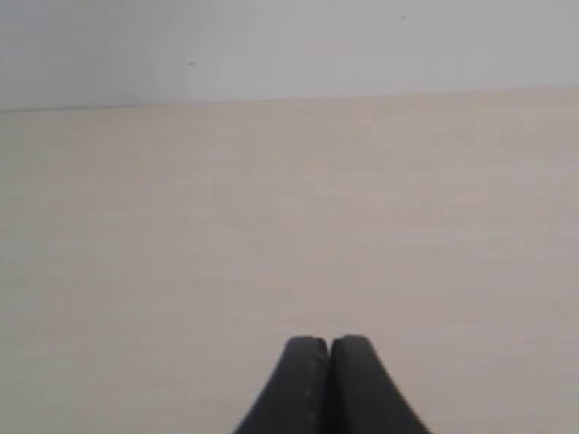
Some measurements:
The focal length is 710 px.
Query: Estimate how far from the lens the surface at (132, 16) is. Roughly is fine.
Result: 677 mm or so.
Query: Estimate how far from the lens the surface at (10, 294) is. Roughly is fine.
Result: 468 mm or so.
Query: Estimate how far from the lens the surface at (430, 237) is. Roughly is fine.
Result: 490 mm or so.
Query: Estimate how far from the lens the surface at (531, 213) is. Roughly is fine.
Result: 509 mm or so.
Query: Estimate how far from the lens the surface at (117, 320) is. Roughly is fine.
Result: 438 mm or so.
